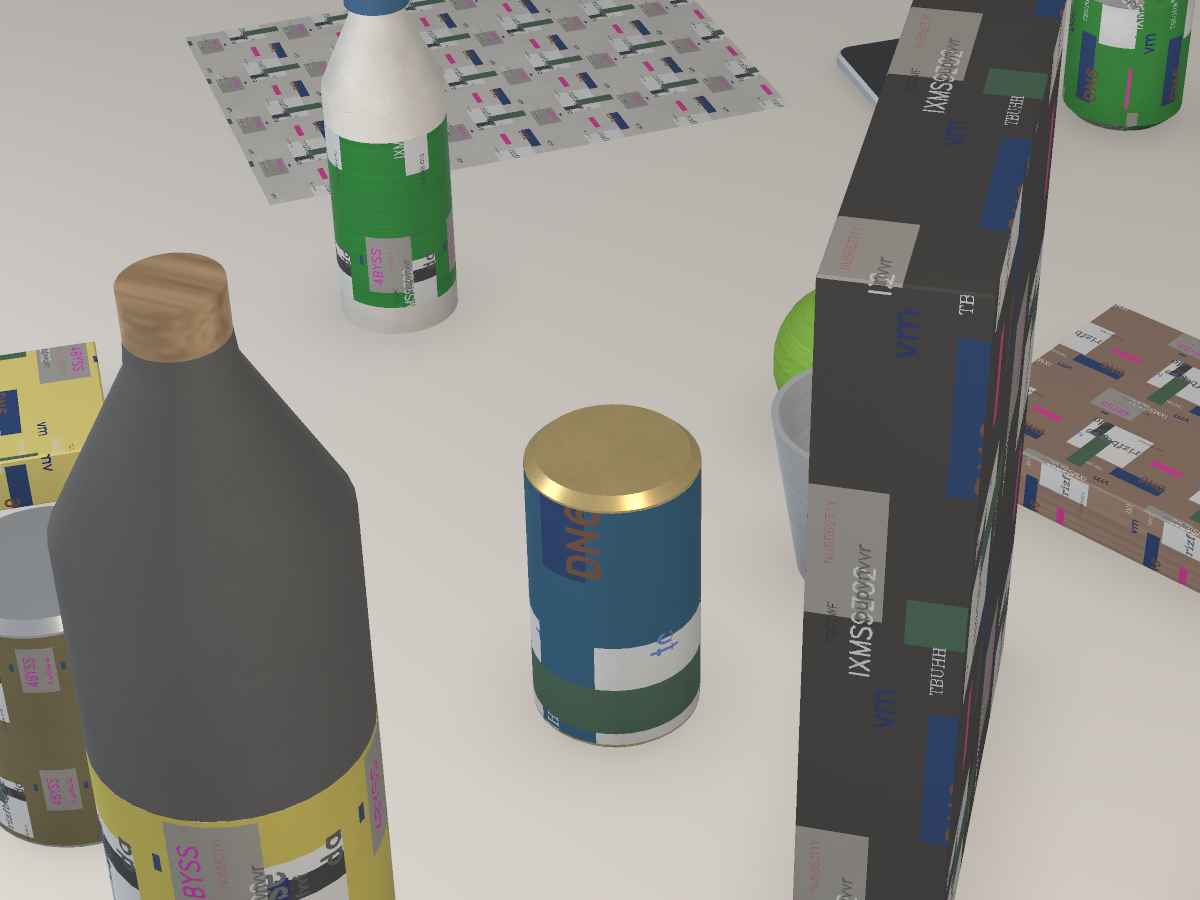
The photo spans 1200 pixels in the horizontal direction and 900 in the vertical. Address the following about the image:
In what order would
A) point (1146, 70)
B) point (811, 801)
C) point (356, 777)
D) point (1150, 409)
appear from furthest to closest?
1. point (1146, 70)
2. point (1150, 409)
3. point (811, 801)
4. point (356, 777)

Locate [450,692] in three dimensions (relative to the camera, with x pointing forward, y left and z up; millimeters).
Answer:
(1001, 60, -97)

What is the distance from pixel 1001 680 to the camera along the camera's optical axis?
1.00m

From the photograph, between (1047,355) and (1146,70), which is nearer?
(1047,355)

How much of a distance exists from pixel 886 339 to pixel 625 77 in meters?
0.74

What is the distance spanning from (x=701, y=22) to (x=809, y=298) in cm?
41.4

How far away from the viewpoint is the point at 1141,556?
1.06m

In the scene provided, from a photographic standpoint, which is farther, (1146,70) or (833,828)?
(1146,70)

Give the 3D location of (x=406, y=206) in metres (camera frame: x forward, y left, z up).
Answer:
(1.175, 0.091, 0.114)

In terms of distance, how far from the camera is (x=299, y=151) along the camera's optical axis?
136.4 cm

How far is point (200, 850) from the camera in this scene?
28.76 inches

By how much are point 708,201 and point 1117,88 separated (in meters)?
0.23

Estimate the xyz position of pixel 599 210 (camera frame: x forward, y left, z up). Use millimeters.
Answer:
(1307, 0, 125)

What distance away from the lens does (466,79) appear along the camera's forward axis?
1429 mm

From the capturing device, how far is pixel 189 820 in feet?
2.38

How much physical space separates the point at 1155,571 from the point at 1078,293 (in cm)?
21.9

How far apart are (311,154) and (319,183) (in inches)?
1.29

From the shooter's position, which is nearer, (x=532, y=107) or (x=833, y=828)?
(x=833, y=828)

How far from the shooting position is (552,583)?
3.059ft

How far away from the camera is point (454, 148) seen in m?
1.36

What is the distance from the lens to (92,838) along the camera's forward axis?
92.8 centimetres

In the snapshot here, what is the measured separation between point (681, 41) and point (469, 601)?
20.59 inches

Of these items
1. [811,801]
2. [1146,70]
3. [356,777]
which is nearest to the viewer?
[356,777]
